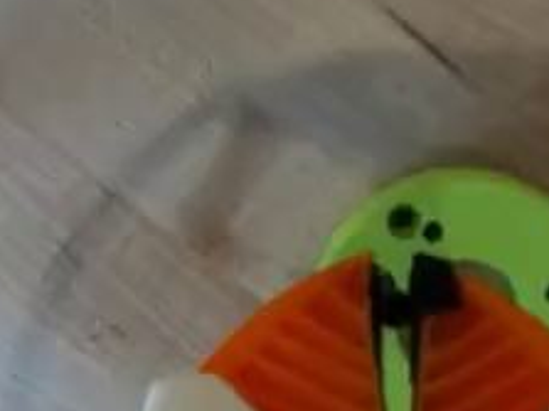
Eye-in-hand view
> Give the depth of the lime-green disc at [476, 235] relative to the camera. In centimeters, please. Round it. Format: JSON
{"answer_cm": 26}
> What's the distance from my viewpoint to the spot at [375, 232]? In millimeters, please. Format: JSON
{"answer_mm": 257}
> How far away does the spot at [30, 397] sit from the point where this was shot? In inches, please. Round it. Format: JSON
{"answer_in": 11}
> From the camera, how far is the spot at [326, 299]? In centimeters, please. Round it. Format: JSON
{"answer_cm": 18}
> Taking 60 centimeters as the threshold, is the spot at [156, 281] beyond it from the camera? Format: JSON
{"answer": false}
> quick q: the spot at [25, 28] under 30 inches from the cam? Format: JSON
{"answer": true}
